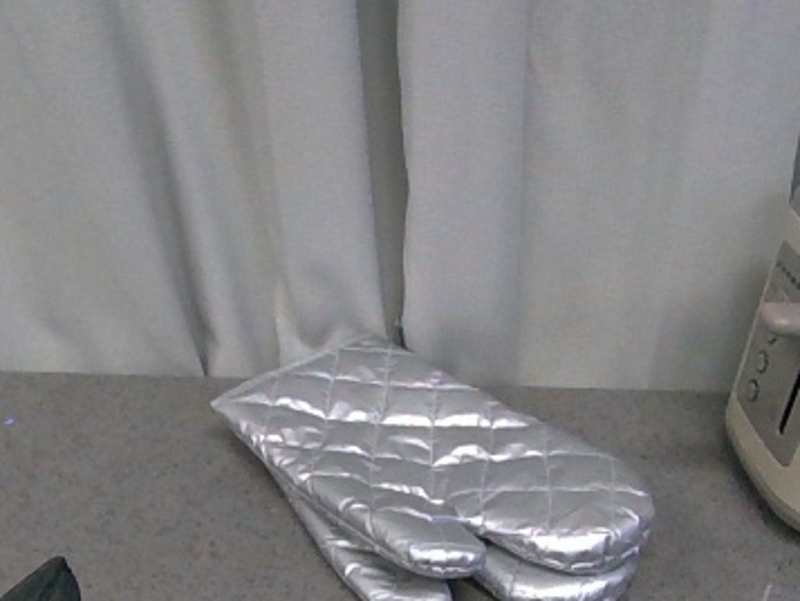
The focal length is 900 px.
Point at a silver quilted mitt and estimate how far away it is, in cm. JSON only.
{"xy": [438, 481], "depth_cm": 54.4}
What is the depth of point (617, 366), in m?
0.692
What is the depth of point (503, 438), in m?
0.566
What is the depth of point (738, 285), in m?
0.639
